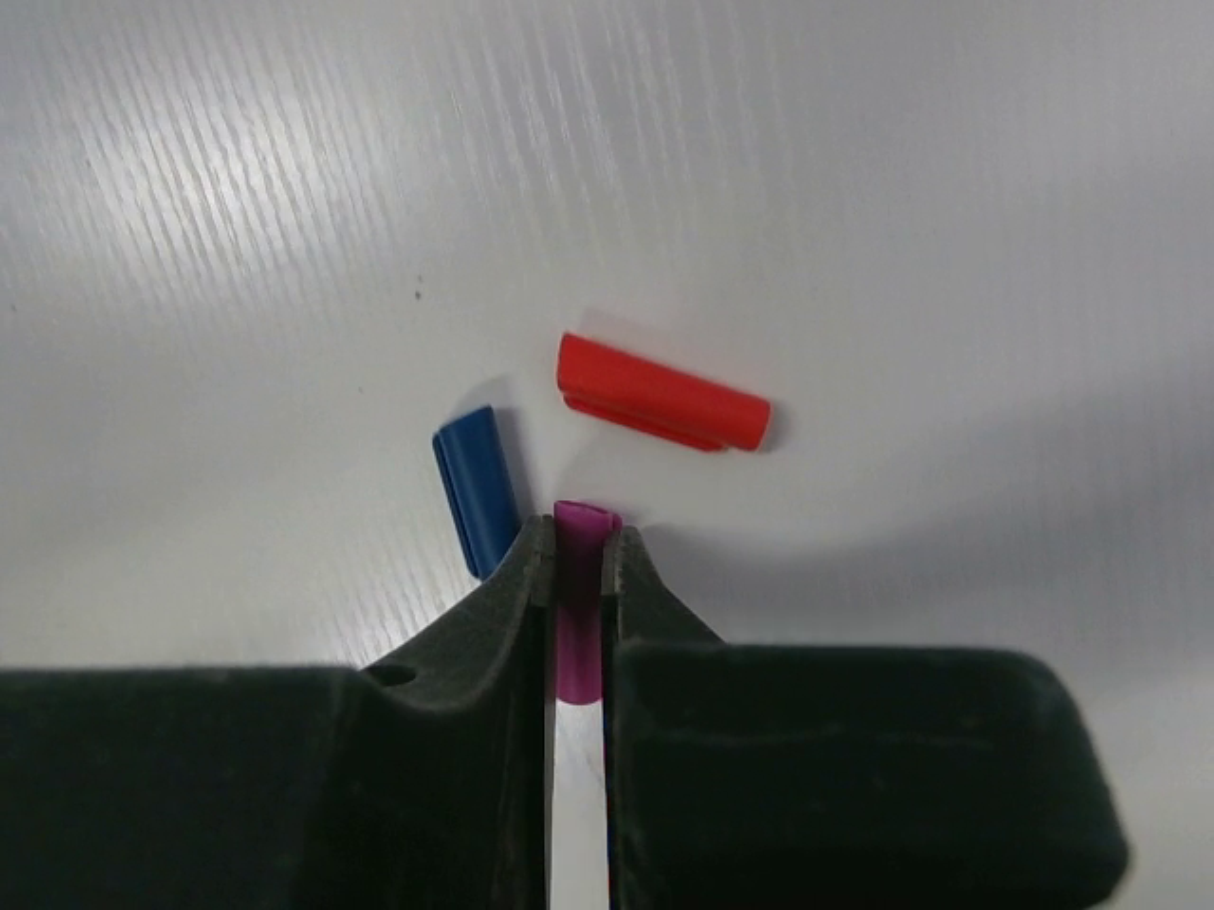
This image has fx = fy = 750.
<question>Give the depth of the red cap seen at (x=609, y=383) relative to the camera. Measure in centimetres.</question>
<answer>14cm</answer>
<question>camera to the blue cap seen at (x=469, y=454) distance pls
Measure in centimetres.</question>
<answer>15cm</answer>
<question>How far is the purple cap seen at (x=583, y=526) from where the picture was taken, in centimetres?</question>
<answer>15cm</answer>
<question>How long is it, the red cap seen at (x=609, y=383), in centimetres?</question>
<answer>4cm</answer>
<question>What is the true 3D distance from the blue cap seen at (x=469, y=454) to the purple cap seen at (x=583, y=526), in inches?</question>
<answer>1in</answer>
